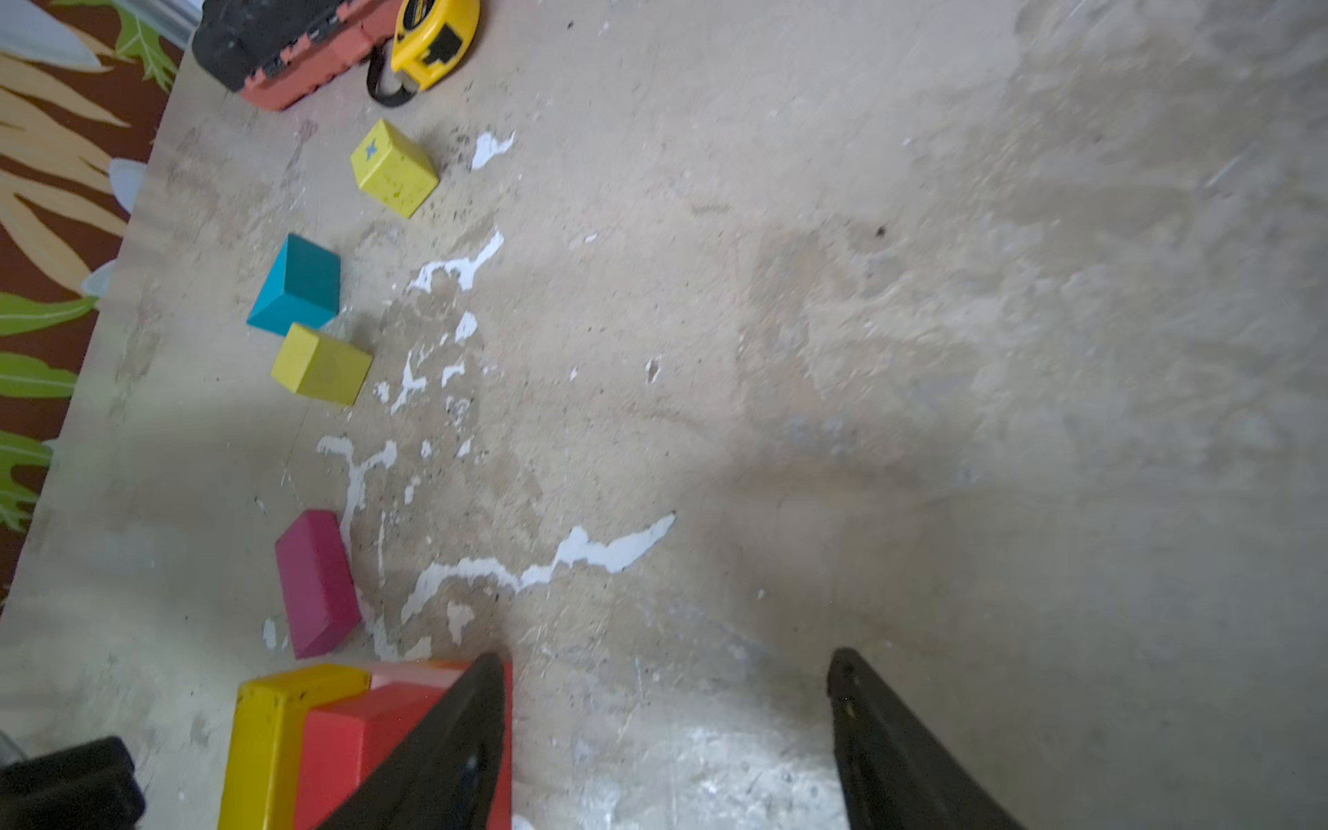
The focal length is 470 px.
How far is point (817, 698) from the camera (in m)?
0.135
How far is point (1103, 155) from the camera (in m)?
0.132
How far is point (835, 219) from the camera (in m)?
0.162
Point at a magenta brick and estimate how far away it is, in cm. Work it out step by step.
Location: (320, 603)
Edges: (282, 589), (350, 575)
Size in pixels = √((350 - 282)² + (589 - 575)²) = 69 px
True size ≈ 3.4 cm
Depth = focal length · true size / size in pixels = 470 · 3.4 / 69 = 23.2 cm
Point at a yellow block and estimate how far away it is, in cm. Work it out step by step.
Location: (320, 367)
Edges: (309, 396), (333, 337)
Size in pixels = √((333 - 309)² + (396 - 337)²) = 64 px
True size ≈ 3.1 cm
Depth = focal length · true size / size in pixels = 470 · 3.1 / 64 = 22.8 cm
